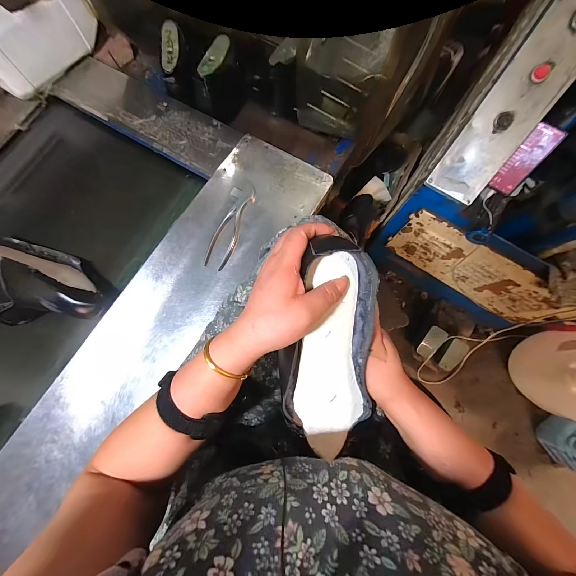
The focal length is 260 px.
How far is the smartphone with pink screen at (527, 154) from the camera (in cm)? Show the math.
Edges: (555, 127), (495, 191)
Physical span: about 21.4 cm
Span in the image = sqrt((555 - 495)^2 + (191 - 127)^2) = 88 px
Depth = focal length * physical span / span in the image = 260 * 21.4 / 88 = 63.2 cm
